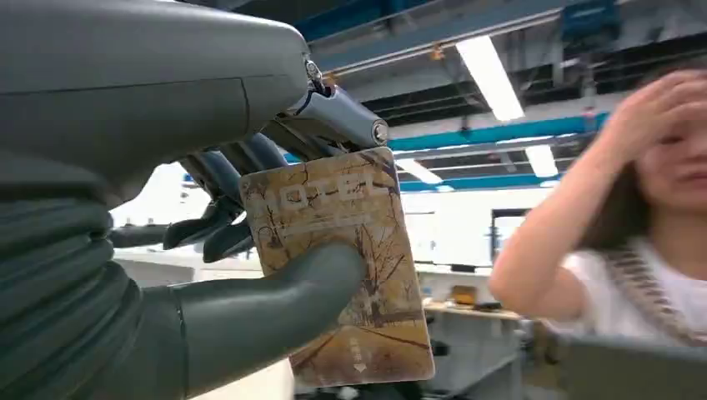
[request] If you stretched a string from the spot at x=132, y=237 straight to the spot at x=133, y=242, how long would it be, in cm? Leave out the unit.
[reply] 1.4
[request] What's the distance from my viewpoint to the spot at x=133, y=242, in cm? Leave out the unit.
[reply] 80.1
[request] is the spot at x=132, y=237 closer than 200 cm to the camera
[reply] yes
